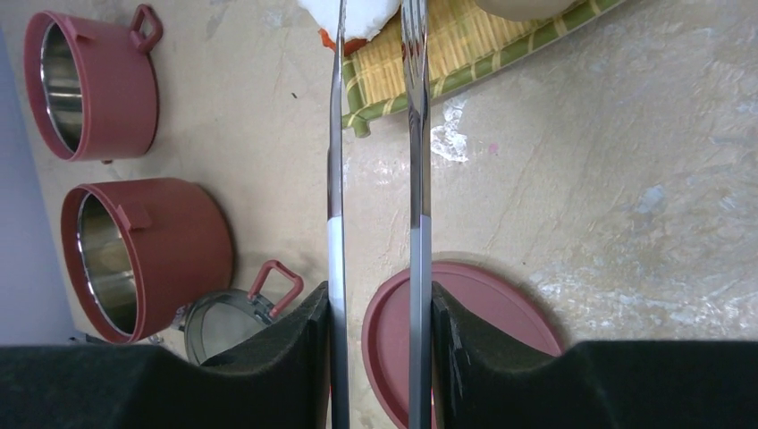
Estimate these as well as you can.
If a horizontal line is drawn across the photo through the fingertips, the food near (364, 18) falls above it.
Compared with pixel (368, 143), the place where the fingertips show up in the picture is lower.
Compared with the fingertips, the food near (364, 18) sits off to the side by 1 centimetre left.
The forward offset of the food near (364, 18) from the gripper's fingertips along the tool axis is 14 centimetres.
